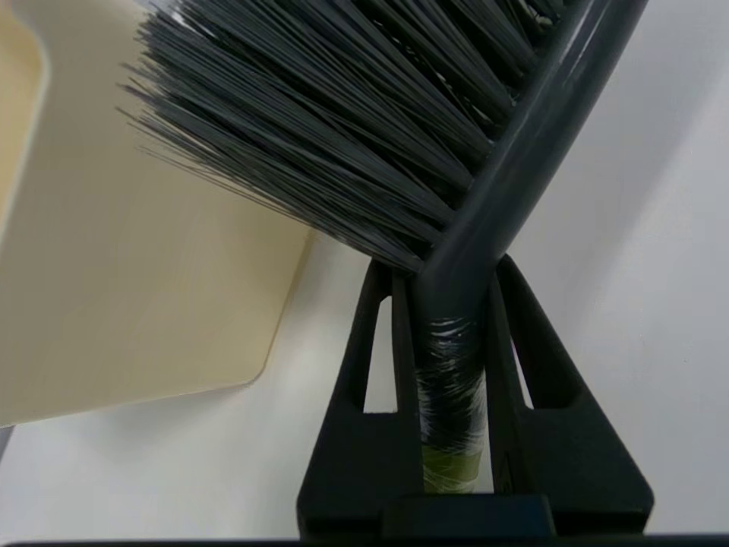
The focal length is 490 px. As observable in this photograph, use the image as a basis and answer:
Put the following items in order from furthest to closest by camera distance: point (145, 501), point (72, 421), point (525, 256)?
point (72, 421) → point (145, 501) → point (525, 256)

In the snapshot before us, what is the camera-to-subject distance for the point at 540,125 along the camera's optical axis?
88 mm

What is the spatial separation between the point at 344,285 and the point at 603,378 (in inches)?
4.21

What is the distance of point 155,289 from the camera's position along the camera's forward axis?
0.515ft

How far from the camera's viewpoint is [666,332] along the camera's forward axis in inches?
5.61

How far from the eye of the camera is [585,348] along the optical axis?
6.09 inches

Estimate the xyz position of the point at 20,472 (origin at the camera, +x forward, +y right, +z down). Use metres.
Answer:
(0.332, -0.220, 0.128)

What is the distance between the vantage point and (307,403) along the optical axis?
0.699ft

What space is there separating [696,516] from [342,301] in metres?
0.14

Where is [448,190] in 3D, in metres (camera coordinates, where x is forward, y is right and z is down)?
(0.098, 0.017, -0.017)

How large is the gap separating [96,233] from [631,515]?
0.438ft

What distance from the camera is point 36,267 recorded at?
0.405 feet

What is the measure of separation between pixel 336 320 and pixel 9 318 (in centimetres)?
11.3

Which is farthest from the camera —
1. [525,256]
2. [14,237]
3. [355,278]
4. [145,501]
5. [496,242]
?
[145,501]

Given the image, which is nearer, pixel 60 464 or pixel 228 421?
pixel 228 421

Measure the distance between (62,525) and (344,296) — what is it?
237mm

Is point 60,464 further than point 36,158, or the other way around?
point 60,464

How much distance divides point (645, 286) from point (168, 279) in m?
0.15

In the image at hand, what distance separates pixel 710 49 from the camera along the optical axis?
0.475ft

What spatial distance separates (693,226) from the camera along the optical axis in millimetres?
142

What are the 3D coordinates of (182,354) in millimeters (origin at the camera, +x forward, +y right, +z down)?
(179, -64, 29)

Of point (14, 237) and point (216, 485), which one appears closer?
point (14, 237)

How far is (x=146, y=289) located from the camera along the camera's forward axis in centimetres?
15.4
